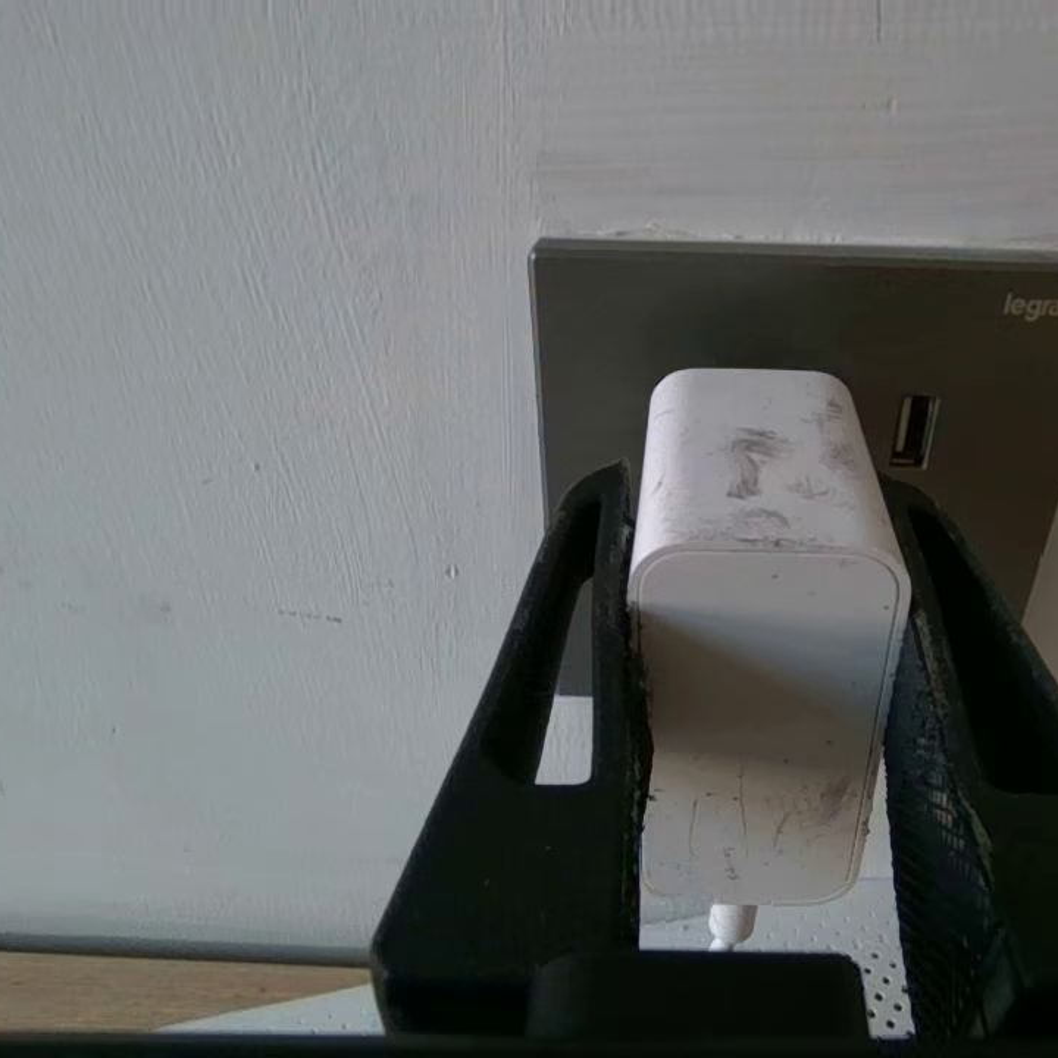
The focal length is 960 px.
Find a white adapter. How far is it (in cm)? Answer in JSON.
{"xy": [769, 632], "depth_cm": 10.4}
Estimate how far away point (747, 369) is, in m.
0.136
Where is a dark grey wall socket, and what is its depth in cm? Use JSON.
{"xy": [989, 366], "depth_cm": 14.9}
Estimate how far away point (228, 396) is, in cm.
16.7
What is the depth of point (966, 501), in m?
0.162
